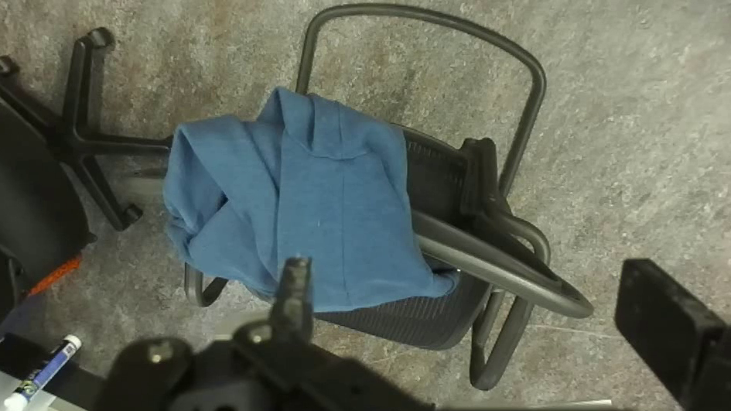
Does the point at (274, 5) or the point at (112, 217) sit farther from the camera? Use a full sentence. Answer: Depth comparison of the point at (274, 5) and the point at (112, 217): the farther is the point at (112, 217).
Find which of the point at (418, 163) and the point at (646, 127) lies farther from the camera. Use a full sentence. Answer: Of the point at (418, 163) and the point at (646, 127), the one with the larger depth is the point at (646, 127).
Which is the more distant of the point at (359, 42) and the point at (476, 300)? Use a full sentence. Answer: Comparing the point at (359, 42) with the point at (476, 300), the object at greater depth is the point at (359, 42).
What's the 3D distance the point at (112, 217) to the point at (359, 42)? Reply in plain English. Answer: Straight-line distance, the point at (112, 217) to the point at (359, 42): 0.91 m.
What's the depth to the point at (130, 88)? Use a full sentence. Answer: In camera coordinates, the point at (130, 88) has a depth of 1.58 m.
What distance is there between the point at (476, 300) and the point at (274, 5)? Use a full sentence. Answer: The distance from the point at (476, 300) to the point at (274, 5) is 0.87 m.
